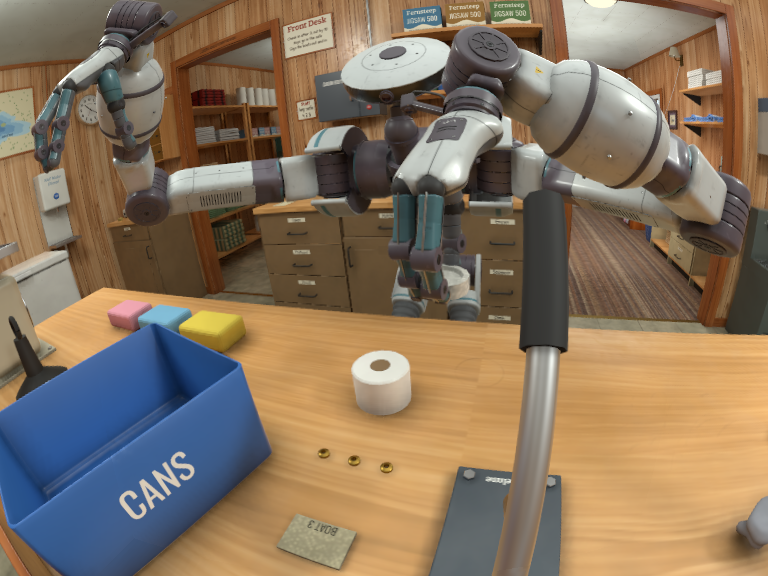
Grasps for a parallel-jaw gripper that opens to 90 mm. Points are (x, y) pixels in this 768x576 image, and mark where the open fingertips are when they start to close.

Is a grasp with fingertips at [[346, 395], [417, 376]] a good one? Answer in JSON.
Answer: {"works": true}

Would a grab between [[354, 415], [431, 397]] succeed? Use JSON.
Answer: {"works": false, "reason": "slips"}

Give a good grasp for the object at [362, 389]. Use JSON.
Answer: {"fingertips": [[345, 390], [418, 382]]}

